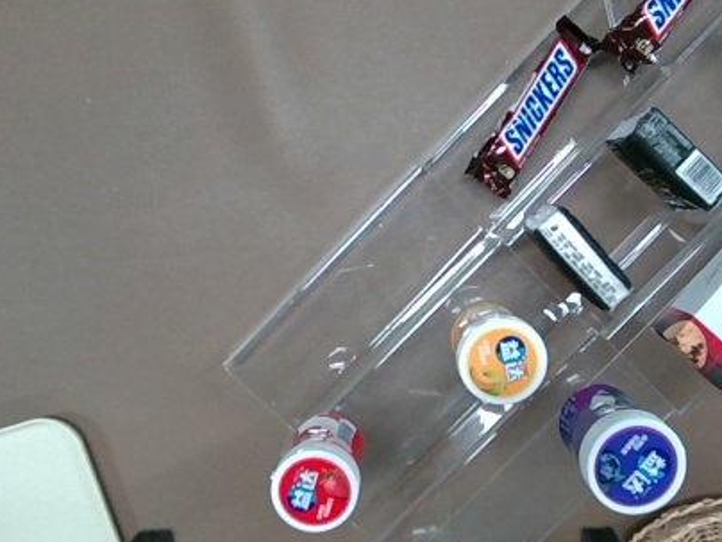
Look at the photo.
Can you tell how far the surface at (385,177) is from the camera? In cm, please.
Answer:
Its depth is about 56.2 cm.
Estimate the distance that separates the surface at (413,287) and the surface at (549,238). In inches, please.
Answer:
Around 6.4 in, point to point.
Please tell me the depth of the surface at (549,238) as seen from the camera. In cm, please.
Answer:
Close to 42.1 cm.
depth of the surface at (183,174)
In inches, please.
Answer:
Close to 22.5 in.
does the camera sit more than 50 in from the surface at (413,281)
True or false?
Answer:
False.
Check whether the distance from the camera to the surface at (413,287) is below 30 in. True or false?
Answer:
True.
